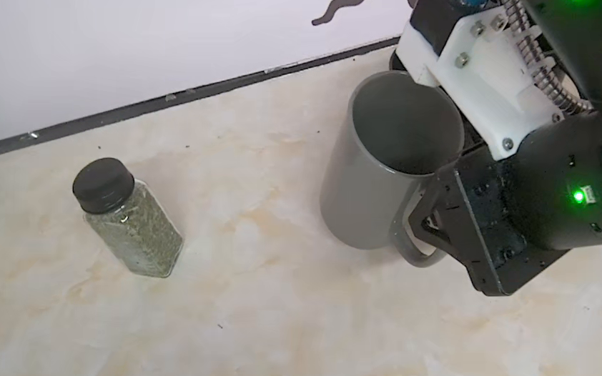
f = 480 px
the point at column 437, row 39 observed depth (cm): 24
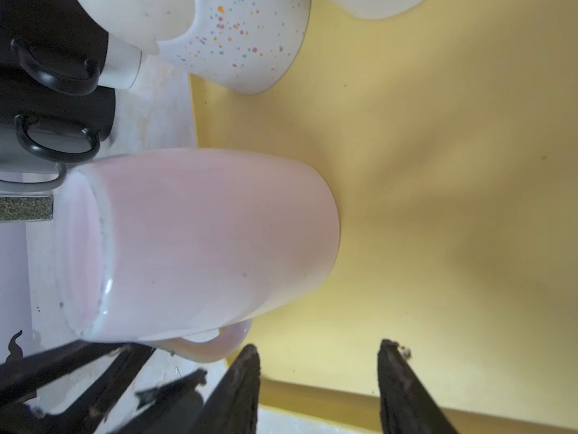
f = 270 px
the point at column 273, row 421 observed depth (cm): 19
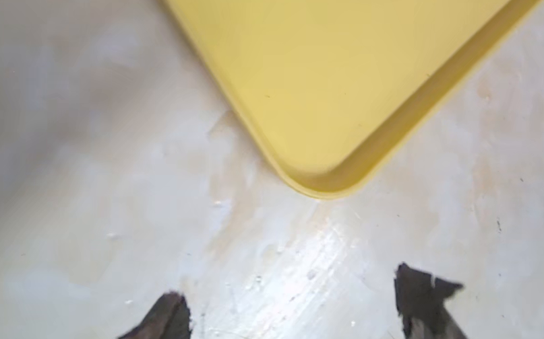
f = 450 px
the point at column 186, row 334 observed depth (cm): 10
